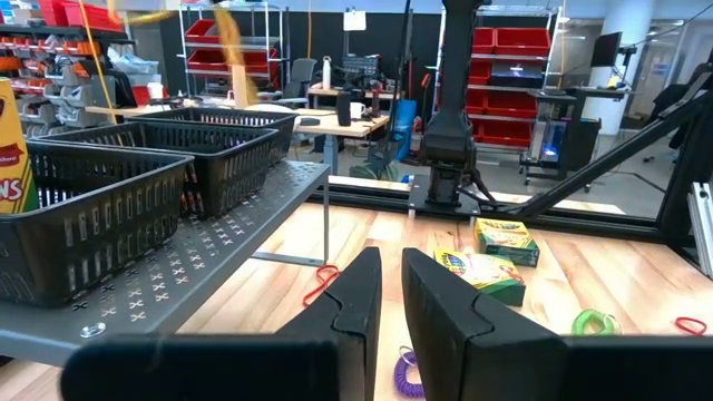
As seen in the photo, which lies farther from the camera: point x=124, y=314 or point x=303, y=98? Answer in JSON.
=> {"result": "point x=303, y=98"}
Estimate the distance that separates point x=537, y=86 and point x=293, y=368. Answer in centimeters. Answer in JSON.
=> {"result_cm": 408.9}
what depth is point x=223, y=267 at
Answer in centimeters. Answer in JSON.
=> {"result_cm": 21.4}
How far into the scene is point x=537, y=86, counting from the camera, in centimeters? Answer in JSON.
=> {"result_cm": 353.3}
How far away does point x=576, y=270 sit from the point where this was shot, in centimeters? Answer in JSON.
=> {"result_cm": 49.4}
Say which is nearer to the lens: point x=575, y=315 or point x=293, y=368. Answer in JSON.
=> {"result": "point x=293, y=368"}
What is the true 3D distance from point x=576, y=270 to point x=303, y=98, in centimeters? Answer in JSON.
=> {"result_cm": 303.7}
